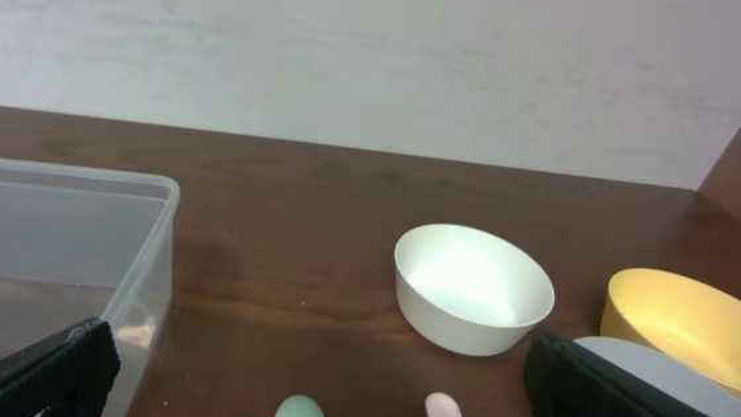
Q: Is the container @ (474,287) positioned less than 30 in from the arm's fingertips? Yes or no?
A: yes
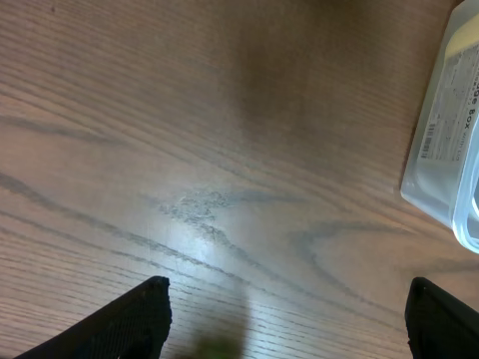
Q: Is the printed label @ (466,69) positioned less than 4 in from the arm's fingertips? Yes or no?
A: no
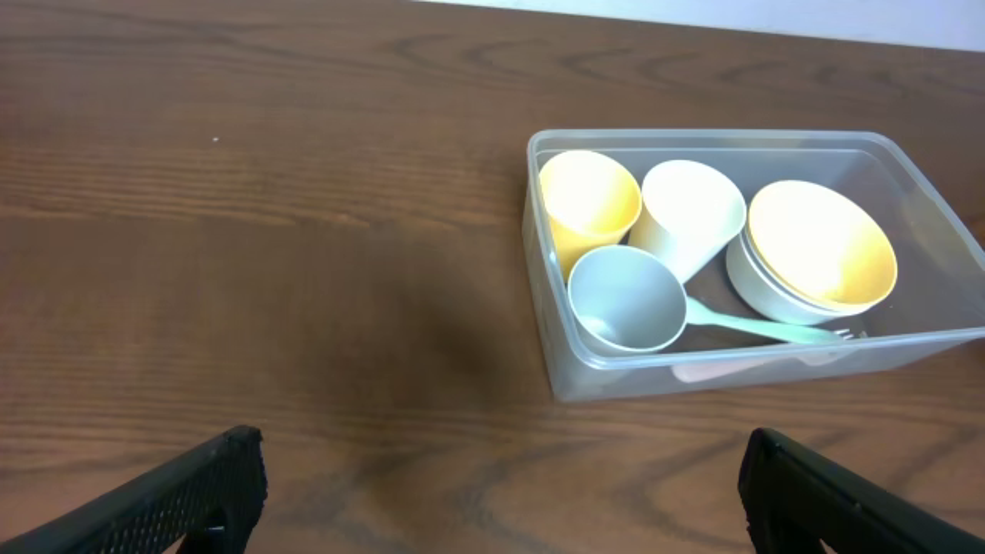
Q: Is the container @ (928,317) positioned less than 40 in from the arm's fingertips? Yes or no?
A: yes
